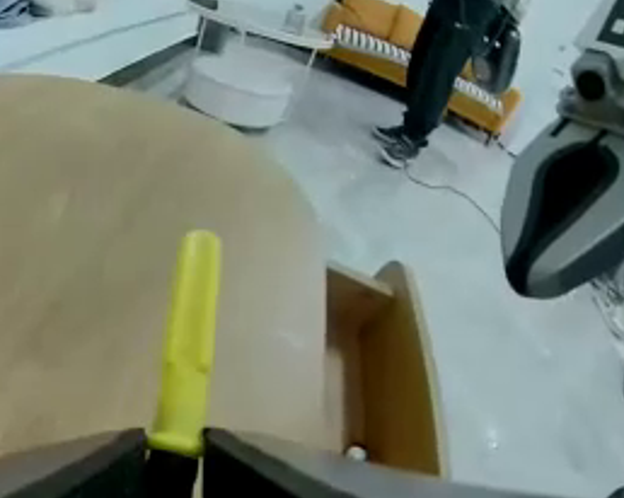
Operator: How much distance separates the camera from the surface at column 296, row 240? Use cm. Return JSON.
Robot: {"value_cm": 31.3}
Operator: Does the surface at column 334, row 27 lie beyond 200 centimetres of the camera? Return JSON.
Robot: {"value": true}
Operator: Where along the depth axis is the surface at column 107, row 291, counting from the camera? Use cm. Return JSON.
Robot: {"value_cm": 19.3}
